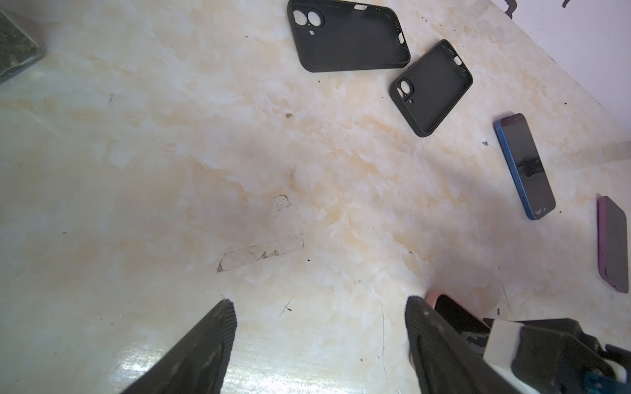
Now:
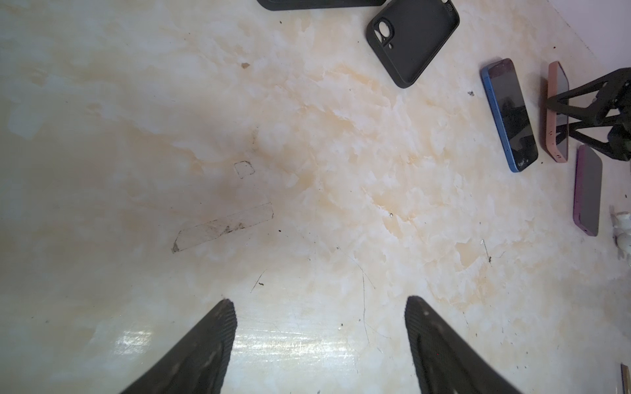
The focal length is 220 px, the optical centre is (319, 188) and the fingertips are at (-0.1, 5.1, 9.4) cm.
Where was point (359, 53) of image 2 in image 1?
[383, 106]
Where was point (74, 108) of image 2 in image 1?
[156, 146]
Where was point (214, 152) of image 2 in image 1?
[258, 186]
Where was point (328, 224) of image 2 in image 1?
[352, 257]
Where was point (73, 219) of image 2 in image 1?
[144, 236]
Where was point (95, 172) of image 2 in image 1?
[165, 198]
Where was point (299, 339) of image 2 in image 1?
[321, 370]
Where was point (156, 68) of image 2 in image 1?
[220, 116]
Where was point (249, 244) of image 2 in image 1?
[282, 270]
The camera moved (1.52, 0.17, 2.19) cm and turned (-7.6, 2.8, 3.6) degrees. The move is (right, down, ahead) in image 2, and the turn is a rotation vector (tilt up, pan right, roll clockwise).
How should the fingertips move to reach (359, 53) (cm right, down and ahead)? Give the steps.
In image 1: (383, 106)
Lens distortion: small, but non-square pixels can throw off triangulation
Estimated depth ≈ 22.2 cm
Right of the camera ≈ 4.1 cm
Down from the camera ≈ -12.7 cm
From the fingertips = (right, down, depth) - fingertips = (4.1, -12.7, 22.2) - (-0.1, 5.1, 9.4) = (4.2, -17.8, 12.8) cm
Would the fingertips close on that exact spot? no
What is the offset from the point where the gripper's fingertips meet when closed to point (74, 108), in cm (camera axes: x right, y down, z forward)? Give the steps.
In image 1: (156, 146)
Lens distortion: small
Corrected for the turn = (156, 146) rotated by (7.6, -2.8, -3.6) degrees = (129, 124)
Parallax in x = 129 - 74 = 55 px
Pixels from centre = 129 - 319 = -190 px
Depth = (focal length * move right - pixels from centre * move ahead) / parallax = (220 * 1.52 - (-190) * 2.19) / 55 = (334.4 - (-416.1)) / 55 = 750.5 / 55 = 13.6 cm
Right of the camera ≈ -15.2 cm
Down from the camera ≈ -4.6 cm
From the fingertips = (right, down, depth) - fingertips = (-15.2, -4.6, 13.6) - (-0.1, 5.1, 9.4) = (-15.1, -9.7, 4.2) cm
Would the fingertips close on that exact spot? no
